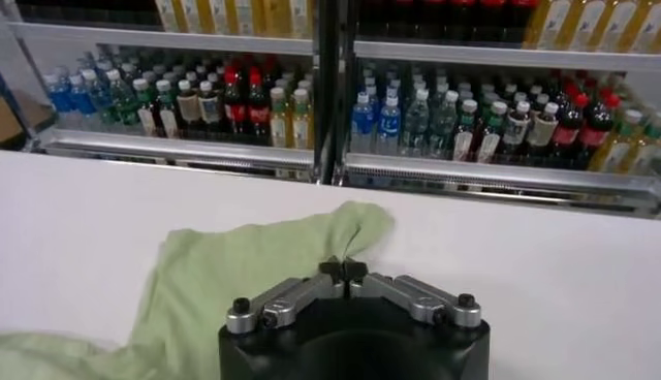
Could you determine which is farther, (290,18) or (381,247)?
(290,18)

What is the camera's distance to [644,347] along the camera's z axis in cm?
19.2

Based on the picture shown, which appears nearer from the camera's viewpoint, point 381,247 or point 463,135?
point 381,247

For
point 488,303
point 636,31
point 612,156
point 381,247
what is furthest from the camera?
point 612,156

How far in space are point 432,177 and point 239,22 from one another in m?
0.69

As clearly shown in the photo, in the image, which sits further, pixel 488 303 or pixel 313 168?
pixel 313 168

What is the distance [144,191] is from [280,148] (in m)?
0.80

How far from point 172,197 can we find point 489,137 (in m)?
0.92

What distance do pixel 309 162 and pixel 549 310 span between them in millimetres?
879

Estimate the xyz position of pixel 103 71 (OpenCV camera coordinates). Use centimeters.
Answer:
(-71.7, -38.0, 105.7)

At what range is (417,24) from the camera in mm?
870

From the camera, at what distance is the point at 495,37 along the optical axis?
86.0cm

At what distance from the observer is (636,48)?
32.30 inches

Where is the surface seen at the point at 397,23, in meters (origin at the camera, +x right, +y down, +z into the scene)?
(0.161, -0.437, 0.872)

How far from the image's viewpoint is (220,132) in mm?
1093

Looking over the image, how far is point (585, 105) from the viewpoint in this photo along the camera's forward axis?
35.43 inches

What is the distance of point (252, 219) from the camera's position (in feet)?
0.86

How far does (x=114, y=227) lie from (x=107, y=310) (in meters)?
0.07

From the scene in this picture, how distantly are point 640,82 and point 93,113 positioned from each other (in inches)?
69.43

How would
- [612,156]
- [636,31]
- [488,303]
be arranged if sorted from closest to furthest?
[488,303] < [636,31] < [612,156]

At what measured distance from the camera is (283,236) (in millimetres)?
258

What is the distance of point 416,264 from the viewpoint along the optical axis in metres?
0.23

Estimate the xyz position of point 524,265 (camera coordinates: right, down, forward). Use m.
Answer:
(0.131, 0.049, 0.235)
